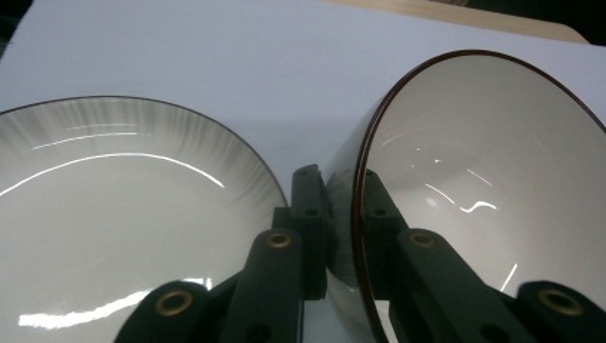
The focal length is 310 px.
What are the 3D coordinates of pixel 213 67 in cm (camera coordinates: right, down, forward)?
(-7.4, -8.6, 25.6)

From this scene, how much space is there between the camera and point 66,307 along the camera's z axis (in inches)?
5.59

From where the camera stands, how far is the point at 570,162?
4.40 inches

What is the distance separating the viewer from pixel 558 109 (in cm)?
10.5

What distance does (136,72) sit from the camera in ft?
0.77

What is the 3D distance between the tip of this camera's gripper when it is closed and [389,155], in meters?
0.05

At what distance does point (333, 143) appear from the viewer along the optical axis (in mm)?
242

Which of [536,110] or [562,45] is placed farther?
[562,45]

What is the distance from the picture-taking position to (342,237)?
0.08 metres

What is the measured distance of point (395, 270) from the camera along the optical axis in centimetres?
6.7

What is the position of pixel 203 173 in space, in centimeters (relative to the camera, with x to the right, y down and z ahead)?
(-6.1, 0.1, 18.9)

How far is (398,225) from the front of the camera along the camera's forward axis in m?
0.07

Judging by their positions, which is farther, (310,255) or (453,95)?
(453,95)

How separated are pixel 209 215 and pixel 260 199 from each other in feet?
0.10

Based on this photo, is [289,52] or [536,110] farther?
[289,52]

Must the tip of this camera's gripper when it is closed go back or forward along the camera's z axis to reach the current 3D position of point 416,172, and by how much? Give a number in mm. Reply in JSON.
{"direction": "forward", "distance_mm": 41}

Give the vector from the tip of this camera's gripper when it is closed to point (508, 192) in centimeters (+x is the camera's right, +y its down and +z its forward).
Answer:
(8.0, 0.2, 2.2)

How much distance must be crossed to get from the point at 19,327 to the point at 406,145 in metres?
0.19

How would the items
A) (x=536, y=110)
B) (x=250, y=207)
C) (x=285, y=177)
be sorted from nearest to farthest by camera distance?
1. (x=536, y=110)
2. (x=250, y=207)
3. (x=285, y=177)

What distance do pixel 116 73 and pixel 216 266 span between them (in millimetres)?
166

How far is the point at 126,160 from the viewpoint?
0.617 ft

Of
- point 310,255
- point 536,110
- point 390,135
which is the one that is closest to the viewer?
point 310,255

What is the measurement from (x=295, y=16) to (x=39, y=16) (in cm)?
22.0

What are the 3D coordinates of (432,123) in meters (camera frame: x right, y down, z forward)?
(0.055, -0.020, 0.131)

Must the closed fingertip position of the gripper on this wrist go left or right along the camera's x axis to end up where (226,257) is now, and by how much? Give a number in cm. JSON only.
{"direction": "left", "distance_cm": 5.1}

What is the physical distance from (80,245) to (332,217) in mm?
145

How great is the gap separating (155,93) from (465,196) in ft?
0.70
